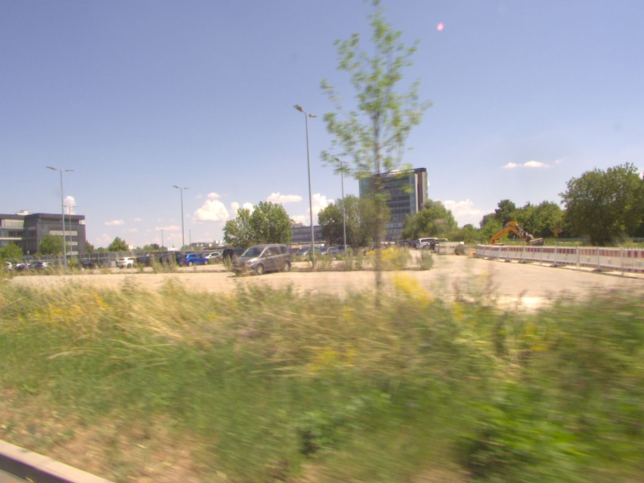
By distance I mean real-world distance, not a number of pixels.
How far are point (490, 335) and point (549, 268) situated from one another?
70.2 feet

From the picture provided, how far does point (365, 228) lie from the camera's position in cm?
6782

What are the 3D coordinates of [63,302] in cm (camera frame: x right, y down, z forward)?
(-449, 102, 785)

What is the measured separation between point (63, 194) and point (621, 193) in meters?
52.8

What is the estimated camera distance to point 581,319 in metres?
3.70

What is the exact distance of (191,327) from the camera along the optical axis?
605 cm

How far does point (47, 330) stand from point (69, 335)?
568mm

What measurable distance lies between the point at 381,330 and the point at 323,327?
26.1 inches

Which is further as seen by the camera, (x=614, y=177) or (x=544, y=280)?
(x=614, y=177)

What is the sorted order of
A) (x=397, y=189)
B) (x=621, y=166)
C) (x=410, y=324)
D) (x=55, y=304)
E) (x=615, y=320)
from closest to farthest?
1. (x=615, y=320)
2. (x=410, y=324)
3. (x=397, y=189)
4. (x=55, y=304)
5. (x=621, y=166)

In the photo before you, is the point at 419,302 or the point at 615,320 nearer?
the point at 615,320

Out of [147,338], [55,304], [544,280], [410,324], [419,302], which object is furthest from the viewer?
[544,280]

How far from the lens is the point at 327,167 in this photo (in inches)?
233

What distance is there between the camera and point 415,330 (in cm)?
454

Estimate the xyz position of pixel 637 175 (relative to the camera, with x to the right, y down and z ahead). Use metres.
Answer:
(28.34, -5.67, 39.51)

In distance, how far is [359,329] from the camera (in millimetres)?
4574

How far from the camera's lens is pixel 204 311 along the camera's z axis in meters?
7.27

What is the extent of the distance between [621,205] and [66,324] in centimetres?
4379

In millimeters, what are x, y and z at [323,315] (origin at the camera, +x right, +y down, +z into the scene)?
(21, 799, 4953)

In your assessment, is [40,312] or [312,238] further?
[312,238]

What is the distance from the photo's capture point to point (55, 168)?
1782 inches

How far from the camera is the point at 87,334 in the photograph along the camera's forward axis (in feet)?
21.2

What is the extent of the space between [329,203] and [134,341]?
2451 inches
